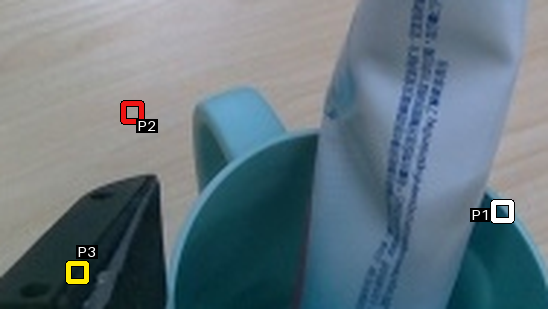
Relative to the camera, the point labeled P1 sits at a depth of 15.0 cm.
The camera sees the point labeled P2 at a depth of 27.2 cm.
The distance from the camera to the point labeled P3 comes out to 7.2 cm.
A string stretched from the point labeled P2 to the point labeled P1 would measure 17.1 cm.
